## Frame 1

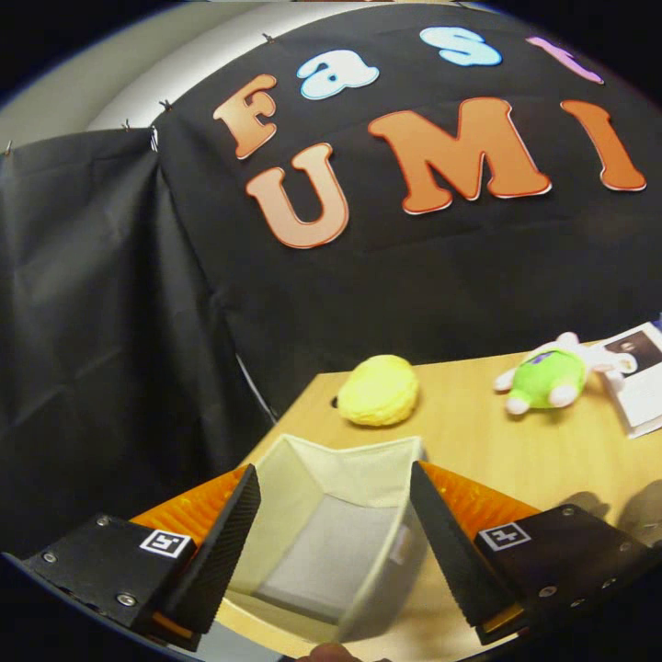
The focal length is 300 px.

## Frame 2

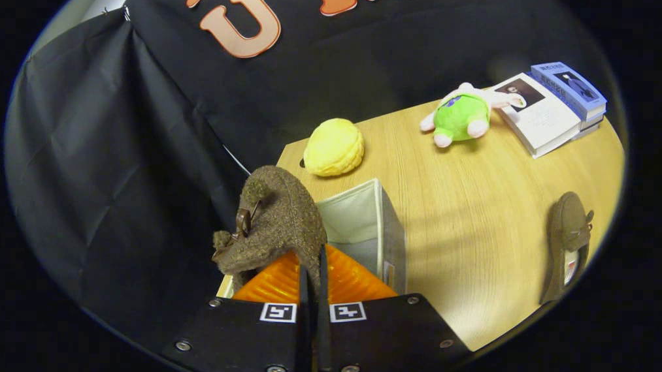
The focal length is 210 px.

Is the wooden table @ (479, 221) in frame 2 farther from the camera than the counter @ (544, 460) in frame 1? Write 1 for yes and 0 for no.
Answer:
0
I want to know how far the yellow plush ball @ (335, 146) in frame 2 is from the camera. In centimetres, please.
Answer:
49.2 centimetres.
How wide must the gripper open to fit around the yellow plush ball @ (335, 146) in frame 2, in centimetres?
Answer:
14.3 centimetres.
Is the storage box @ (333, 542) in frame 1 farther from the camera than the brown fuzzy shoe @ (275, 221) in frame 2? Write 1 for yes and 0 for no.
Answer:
1
